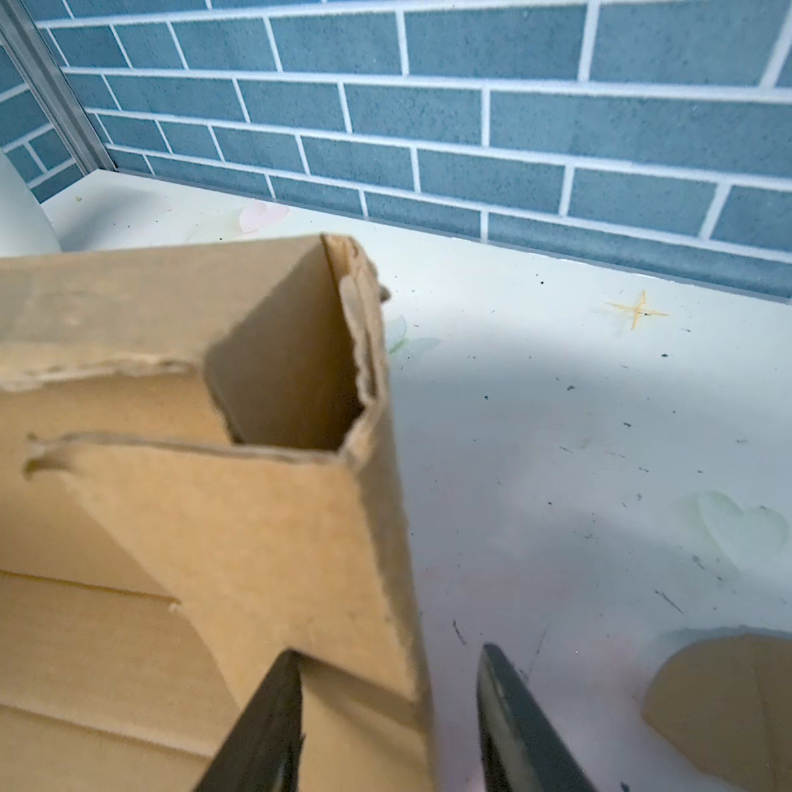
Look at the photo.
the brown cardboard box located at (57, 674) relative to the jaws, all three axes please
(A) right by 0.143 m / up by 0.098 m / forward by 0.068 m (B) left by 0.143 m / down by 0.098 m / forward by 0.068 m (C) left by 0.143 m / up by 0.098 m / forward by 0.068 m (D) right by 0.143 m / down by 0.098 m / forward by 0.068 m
(B)
